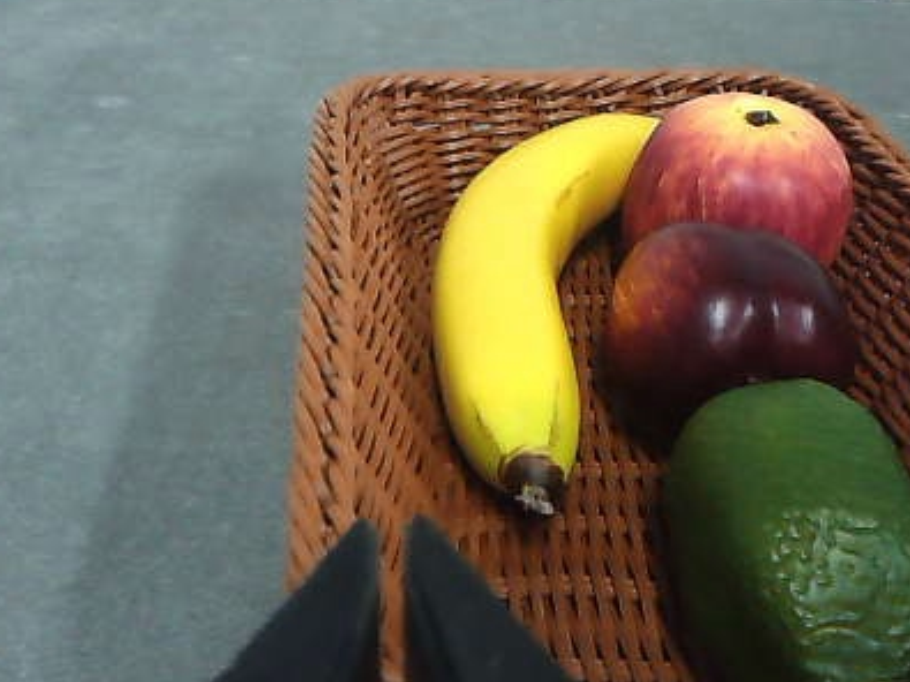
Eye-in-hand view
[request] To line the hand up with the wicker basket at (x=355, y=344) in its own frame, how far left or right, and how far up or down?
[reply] In the gripper frame, pointing the fingers straight at the wicker basket at (x=355, y=344) calls for a shift of 1.0 centimeters to the left and 2.9 centimeters down.
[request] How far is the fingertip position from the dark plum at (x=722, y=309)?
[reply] Approximately 17.0 centimeters.
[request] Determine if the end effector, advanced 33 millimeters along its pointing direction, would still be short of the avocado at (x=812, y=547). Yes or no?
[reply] Yes
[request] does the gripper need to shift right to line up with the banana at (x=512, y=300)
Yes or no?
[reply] Yes
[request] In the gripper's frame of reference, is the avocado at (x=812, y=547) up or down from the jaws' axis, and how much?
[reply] The gripper's vertical error to the avocado at (x=812, y=547), expressed in its own frame, is 4.8 centimeters down.
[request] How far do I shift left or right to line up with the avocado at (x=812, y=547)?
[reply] 8.2 centimeters to the right, approximately.
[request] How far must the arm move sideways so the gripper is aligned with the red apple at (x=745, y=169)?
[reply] 10.5 centimeters to the right to line up with the red apple at (x=745, y=169).
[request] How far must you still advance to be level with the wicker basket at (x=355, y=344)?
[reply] Close to 13.0 centimeters.
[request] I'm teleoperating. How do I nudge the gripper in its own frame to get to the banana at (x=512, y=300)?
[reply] The hand-frame displacement from the fingertips to the banana at (x=512, y=300) is 3.2 centimeters to the right, 3.1 centimeters down and 16.7 centimeters forward.
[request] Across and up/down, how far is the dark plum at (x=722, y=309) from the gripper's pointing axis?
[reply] Aligning the claw with the dark plum at (x=722, y=309) in the gripper's frame takes 8.4 centimeters to the right and 2.6 centimeters down.
